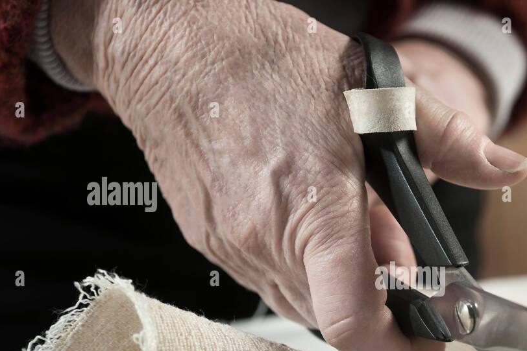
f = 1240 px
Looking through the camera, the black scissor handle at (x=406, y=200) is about 0.505 metres away.
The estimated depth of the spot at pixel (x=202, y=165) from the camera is 0.541 metres.
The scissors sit 0.498 metres from the camera.
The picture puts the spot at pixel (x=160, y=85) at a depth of 0.543 metres.
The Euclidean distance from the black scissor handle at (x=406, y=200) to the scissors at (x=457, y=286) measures 0.041 metres.
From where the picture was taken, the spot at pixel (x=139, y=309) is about 0.476 metres away.
